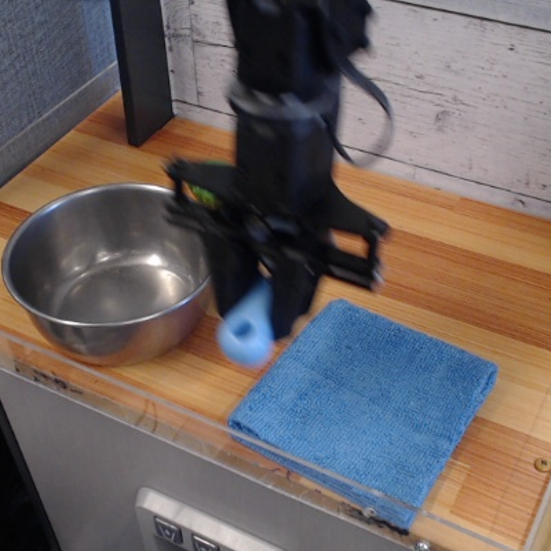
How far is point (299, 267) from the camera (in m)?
0.349
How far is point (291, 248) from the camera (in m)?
0.347
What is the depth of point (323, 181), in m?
0.363
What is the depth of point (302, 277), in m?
0.351
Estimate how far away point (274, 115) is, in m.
0.309
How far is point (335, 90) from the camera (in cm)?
33.9
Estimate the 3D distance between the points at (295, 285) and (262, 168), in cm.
5.2
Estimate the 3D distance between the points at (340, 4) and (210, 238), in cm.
11.5
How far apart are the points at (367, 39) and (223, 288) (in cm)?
12.3
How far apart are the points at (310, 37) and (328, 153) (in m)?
0.067
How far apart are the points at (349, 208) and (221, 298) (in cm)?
7.4
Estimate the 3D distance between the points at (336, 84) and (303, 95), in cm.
3.3
